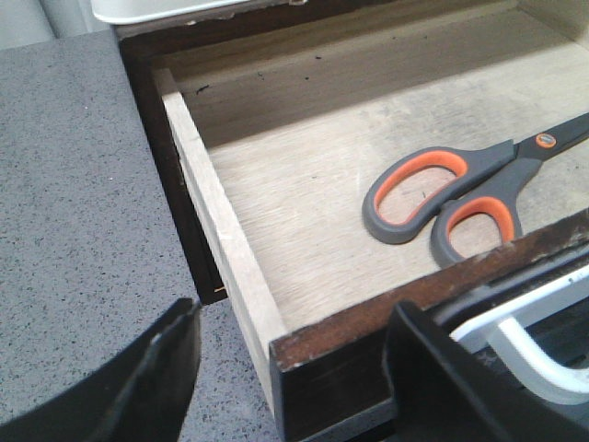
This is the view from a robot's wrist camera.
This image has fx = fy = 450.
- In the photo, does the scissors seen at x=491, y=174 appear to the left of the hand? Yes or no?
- no
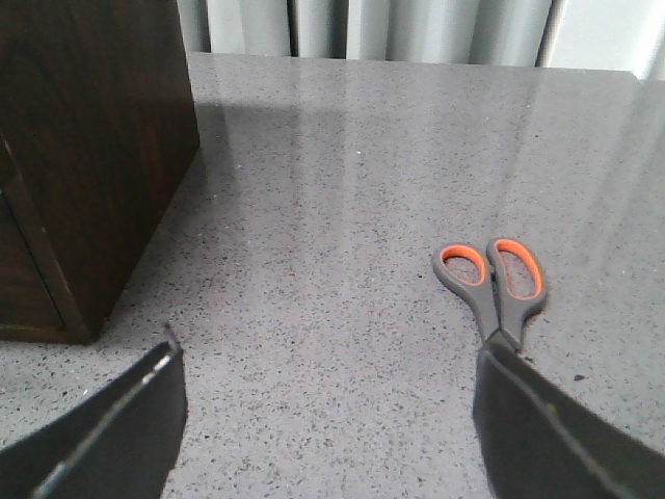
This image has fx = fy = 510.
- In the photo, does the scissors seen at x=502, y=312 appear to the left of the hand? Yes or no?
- no
